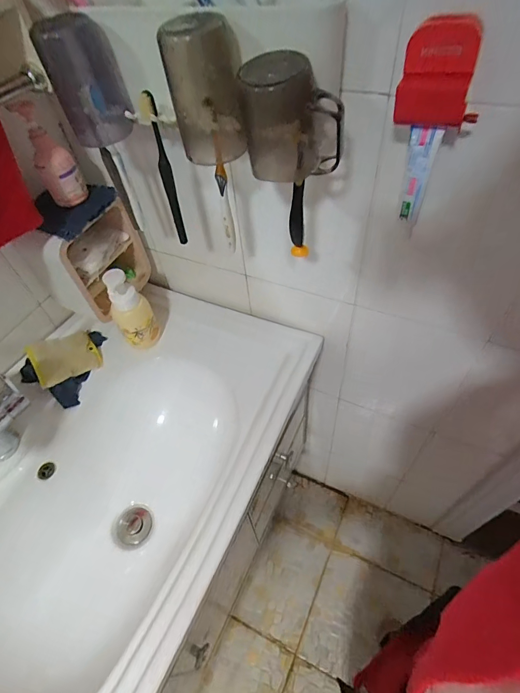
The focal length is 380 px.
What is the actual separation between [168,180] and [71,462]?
49.2 centimetres

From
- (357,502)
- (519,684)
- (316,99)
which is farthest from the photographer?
(357,502)

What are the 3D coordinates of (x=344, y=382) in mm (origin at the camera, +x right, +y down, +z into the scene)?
(179, 76, 801)

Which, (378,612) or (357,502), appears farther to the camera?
(357,502)

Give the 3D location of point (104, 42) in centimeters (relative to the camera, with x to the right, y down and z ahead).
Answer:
(-16.7, -32.7, 40.8)

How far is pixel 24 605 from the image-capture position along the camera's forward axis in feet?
1.821

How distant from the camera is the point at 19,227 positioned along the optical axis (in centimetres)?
48.1

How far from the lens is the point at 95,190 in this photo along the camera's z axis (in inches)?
23.72

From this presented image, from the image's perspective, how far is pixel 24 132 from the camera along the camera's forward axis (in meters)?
0.525

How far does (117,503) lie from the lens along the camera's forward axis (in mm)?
671

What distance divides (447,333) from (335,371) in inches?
10.15

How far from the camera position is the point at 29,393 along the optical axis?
638 mm

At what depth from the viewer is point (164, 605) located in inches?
20.82

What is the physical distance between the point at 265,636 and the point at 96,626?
0.658m

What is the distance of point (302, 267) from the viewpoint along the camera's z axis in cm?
60.4

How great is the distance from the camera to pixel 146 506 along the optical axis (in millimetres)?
686

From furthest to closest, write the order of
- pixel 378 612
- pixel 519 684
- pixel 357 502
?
pixel 357 502, pixel 378 612, pixel 519 684

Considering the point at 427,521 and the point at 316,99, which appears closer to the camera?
the point at 316,99

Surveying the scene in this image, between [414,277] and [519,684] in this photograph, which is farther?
[414,277]

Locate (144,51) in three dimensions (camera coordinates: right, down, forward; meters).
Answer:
(-0.123, -0.315, 0.405)

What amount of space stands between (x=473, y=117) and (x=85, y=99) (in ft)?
1.348

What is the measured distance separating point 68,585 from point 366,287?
658mm

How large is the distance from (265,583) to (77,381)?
2.773ft
